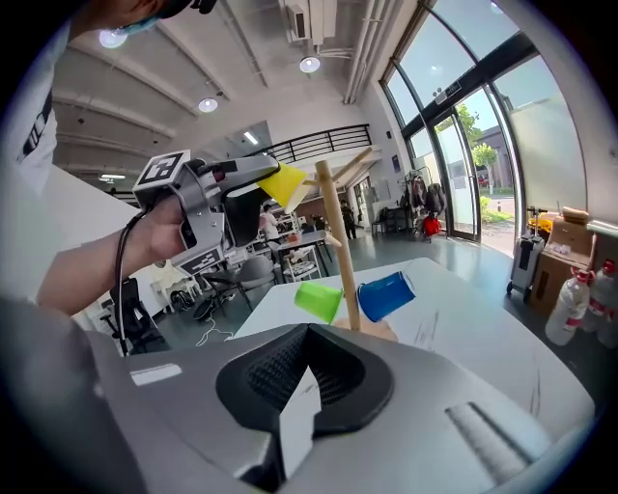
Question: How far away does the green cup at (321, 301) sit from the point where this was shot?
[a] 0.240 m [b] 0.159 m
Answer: a

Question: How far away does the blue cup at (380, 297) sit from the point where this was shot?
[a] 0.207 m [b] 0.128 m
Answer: a

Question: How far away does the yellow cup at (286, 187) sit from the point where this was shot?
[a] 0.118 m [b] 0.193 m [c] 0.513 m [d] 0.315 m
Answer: b

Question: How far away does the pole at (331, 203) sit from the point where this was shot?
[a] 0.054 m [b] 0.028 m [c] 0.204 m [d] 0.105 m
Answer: c

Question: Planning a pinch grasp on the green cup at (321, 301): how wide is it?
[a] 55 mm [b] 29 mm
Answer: a

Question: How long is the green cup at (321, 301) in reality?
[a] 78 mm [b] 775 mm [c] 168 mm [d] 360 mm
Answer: a

